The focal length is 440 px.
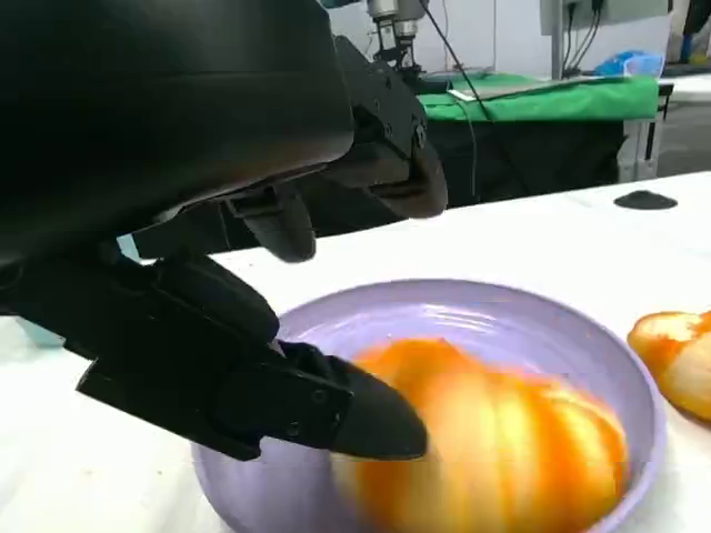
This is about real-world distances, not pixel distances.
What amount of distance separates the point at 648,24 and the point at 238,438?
7.516 ft

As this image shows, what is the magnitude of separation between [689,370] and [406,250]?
0.861ft

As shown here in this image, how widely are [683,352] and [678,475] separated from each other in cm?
5.2

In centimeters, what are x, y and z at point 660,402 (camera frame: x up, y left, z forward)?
(-5.1, -11.2, 16.2)

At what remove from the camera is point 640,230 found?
1.290 ft

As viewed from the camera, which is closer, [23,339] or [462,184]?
[23,339]

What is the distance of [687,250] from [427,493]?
325mm

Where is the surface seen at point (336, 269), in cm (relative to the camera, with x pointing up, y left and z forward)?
(-0.1, 2.3, 40.1)

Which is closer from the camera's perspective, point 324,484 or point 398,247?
point 324,484

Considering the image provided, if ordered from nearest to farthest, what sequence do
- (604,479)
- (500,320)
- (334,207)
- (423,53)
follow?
(604,479) < (500,320) < (334,207) < (423,53)

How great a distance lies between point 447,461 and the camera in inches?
5.45

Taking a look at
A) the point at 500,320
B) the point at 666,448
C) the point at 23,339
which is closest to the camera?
the point at 666,448

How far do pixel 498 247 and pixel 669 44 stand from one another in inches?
86.51

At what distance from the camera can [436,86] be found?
1.057m

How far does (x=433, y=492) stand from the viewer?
13.6 cm

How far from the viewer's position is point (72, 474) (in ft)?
0.673

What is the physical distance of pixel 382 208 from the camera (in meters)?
0.760

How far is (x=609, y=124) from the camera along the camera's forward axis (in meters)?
0.762

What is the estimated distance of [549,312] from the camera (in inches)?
9.39

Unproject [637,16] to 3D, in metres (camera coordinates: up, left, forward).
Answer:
(0.618, -0.673, 1.056)

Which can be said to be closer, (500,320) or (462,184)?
(500,320)

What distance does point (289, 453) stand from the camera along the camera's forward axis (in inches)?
7.73

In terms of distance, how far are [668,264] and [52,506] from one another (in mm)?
404
